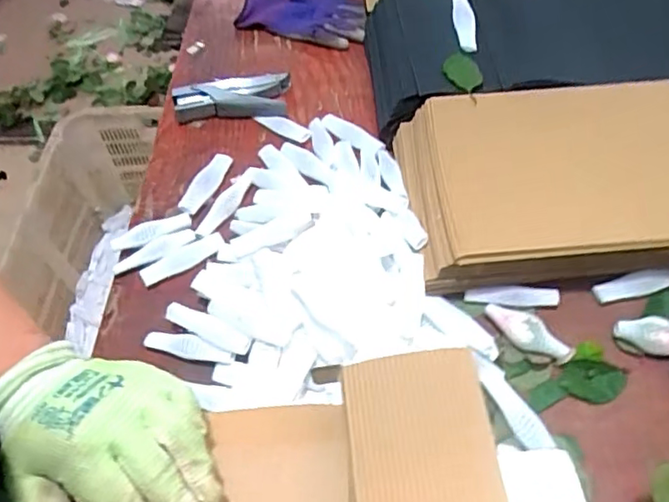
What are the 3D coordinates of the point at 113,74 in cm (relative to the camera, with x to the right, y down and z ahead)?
(-82.2, -65.7, 221.7)

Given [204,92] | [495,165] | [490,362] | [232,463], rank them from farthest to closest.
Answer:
1. [204,92]
2. [495,165]
3. [490,362]
4. [232,463]

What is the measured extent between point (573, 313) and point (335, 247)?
0.25 meters

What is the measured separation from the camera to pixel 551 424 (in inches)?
20.95

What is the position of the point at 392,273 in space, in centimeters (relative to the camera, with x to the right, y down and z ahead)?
(5.9, 2.3, 60.6)

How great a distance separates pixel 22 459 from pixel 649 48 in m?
0.92

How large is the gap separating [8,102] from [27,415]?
2184 mm

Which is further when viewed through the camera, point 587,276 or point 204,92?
point 204,92

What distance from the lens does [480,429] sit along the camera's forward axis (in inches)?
13.62

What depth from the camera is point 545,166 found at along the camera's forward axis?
70.7cm

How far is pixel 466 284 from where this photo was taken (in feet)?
1.92

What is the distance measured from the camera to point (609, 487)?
500 mm

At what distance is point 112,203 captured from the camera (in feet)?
5.54

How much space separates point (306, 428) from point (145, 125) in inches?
48.01

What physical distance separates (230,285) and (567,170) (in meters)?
0.42

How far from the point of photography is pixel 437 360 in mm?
369

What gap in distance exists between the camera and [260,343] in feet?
1.83

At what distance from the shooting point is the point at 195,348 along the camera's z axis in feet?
1.91

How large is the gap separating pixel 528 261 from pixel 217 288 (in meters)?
0.30

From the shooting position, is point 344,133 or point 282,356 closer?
point 282,356

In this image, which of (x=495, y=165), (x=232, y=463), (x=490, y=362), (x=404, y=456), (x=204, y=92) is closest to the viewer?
(x=404, y=456)

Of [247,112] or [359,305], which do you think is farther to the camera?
[247,112]

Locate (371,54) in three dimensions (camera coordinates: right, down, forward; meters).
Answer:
(0.051, -0.271, 0.815)
